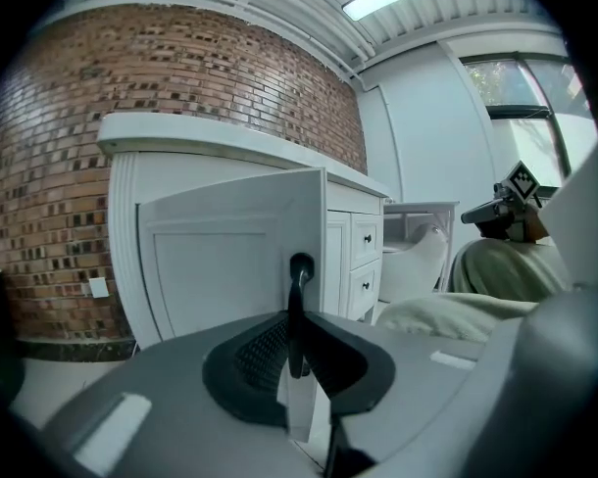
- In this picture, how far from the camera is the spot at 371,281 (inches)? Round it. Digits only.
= 27
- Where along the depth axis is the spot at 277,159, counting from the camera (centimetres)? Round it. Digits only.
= 29
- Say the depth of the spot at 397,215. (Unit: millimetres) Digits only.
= 1368
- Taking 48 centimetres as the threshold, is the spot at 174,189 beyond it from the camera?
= nope
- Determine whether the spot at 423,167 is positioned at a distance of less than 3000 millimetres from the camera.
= yep
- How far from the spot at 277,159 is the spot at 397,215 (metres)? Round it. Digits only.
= 1.51
